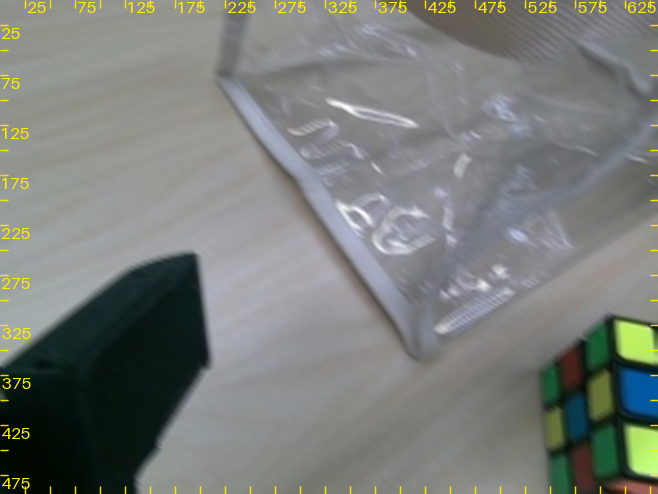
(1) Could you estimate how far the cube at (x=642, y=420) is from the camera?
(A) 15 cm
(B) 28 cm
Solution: A
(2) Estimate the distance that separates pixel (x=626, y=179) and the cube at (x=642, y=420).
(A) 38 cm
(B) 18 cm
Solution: B
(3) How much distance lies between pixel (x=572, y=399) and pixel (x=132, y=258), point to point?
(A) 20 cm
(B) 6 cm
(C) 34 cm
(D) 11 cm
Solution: A
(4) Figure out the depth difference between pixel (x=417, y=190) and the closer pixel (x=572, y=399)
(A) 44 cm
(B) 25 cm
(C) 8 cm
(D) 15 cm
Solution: C
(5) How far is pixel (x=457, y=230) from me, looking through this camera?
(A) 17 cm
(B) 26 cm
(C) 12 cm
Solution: B
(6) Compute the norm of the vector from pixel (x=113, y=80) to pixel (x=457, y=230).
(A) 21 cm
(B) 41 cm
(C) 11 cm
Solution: A
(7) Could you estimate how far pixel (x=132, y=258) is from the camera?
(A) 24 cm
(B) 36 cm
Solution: A
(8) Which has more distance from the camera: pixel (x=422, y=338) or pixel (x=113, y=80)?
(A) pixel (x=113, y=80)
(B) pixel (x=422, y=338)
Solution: A
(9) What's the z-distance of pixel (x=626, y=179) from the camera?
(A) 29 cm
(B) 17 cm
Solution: A
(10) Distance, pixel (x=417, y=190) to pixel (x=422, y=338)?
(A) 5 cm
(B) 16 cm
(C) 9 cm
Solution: C
